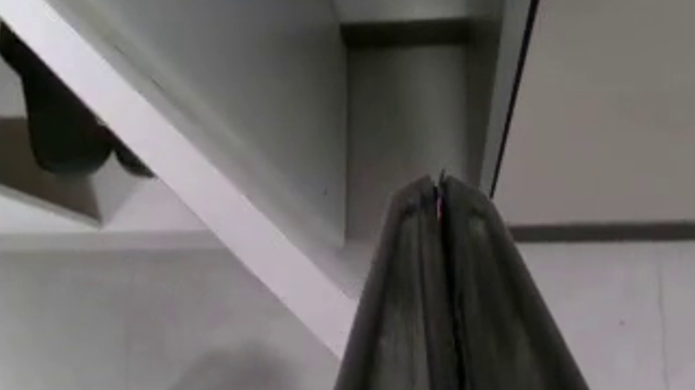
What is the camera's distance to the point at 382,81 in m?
1.158

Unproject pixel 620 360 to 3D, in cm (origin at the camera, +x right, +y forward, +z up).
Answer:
(41.6, 102.3, -25.2)

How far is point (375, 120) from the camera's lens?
1149 millimetres

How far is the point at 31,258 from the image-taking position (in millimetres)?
1202

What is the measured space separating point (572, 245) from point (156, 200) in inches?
24.69

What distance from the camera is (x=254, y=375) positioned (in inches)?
43.22

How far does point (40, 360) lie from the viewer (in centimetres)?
116.1

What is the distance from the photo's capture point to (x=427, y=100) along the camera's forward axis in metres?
1.144

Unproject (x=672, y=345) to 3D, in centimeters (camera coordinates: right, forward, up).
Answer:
(49.4, 101.6, -22.8)

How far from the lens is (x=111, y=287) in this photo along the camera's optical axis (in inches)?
45.28

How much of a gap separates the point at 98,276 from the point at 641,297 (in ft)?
2.859

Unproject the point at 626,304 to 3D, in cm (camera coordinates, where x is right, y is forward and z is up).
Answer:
(43.1, 104.1, -16.8)

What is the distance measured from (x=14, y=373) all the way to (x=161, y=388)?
257 millimetres

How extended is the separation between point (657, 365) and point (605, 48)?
0.848 metres

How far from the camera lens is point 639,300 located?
104.0 centimetres

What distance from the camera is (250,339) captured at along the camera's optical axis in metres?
1.115
